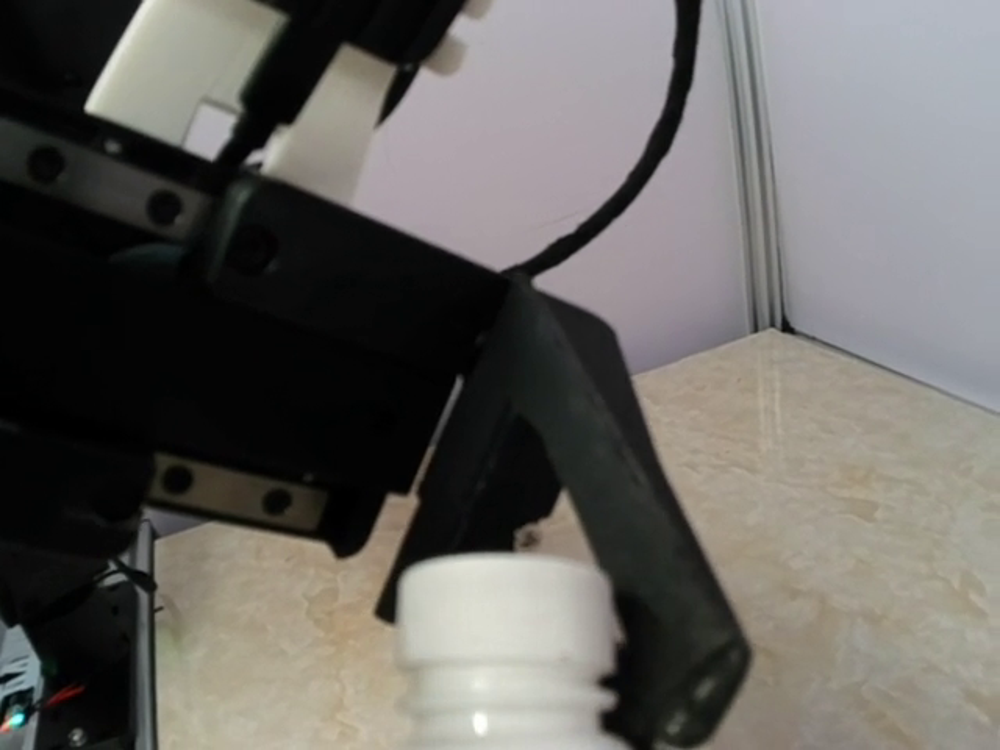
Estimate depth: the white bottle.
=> ~3.1 in.
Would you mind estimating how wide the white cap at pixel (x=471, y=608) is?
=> ~0.4 in.
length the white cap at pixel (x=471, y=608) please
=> ~0.9 in.
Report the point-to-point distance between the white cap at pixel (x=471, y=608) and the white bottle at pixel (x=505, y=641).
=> ~0.2 in.
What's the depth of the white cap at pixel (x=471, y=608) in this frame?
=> ~3.2 in.
